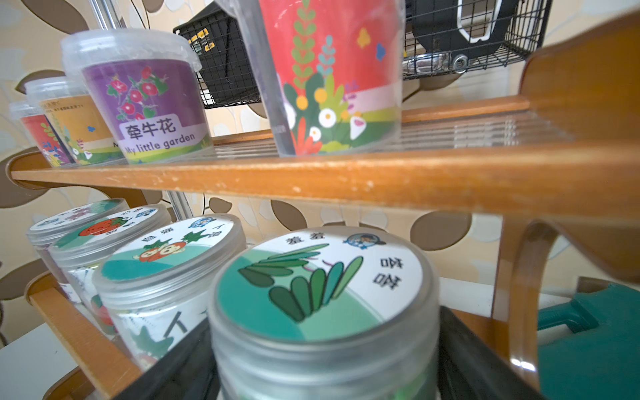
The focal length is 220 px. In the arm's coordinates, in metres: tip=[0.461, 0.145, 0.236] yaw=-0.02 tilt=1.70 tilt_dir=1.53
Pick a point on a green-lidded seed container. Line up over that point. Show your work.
Green-lidded seed container: at (318, 280)
Going straight down, the gripper lands at: (326, 323)
Gap right in the picture ≈ 0.003 m
Gap up in the picture ≈ -0.015 m (measured parallel to the ground, though from here the point appears above the landing spot)
Picture right, in the arm's axes = (cos(yaw), sin(yaw)) = (cos(-0.02), sin(-0.02)) = (1.000, -0.020)
Picture up, in the arm's axes = (-sin(yaw), cos(yaw)) = (0.020, 1.000)
Move = gap right × picture right + gap up × picture up = 0.003 × (1.000, -0.020) + (-0.015) × (0.020, 1.000) = (0.003, -0.015) m
Target = tip + move = (0.461, 0.145) + (0.003, -0.015) = (0.464, 0.130) m
Length of the move = √(0.003² + (-0.015)²) = 0.015 m
Already lined up (within 0.02 m)? 0.015 < 0.02, so yes
